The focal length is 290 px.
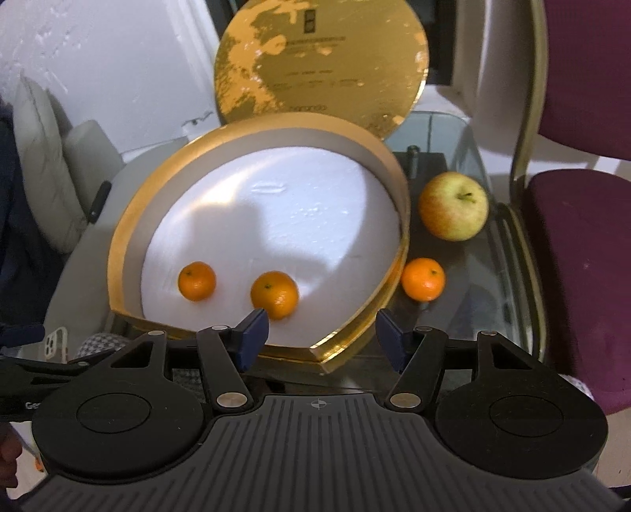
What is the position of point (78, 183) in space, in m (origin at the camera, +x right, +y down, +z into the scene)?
(-0.583, -0.168, 0.509)

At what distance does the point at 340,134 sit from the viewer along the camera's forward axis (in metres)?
0.39

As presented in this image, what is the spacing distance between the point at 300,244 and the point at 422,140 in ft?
1.06

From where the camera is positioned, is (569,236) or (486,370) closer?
(486,370)

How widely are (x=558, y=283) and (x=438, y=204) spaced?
0.645ft

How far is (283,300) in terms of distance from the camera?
0.29 m

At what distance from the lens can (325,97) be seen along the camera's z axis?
420 millimetres

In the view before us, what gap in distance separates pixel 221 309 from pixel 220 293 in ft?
0.07

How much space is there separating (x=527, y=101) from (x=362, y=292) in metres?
0.40

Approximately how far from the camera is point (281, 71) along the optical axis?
420mm

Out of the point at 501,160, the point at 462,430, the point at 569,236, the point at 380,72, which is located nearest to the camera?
the point at 462,430

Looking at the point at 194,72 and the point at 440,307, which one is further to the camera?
the point at 194,72

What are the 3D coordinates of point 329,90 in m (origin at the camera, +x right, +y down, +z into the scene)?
(0.012, -0.257, 0.413)

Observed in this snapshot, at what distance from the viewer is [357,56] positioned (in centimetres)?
37.9

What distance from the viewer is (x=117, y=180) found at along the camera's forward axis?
0.60m

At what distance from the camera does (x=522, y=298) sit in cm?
32.6

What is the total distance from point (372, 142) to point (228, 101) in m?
0.29

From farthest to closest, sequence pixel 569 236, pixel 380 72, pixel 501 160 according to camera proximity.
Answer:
pixel 501 160
pixel 380 72
pixel 569 236

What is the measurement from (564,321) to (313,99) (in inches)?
18.88

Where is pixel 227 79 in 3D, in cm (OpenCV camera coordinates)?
(-17.1, -31.5, 44.7)

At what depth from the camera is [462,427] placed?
47mm

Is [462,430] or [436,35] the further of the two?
[436,35]

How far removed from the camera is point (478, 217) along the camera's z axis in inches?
11.20
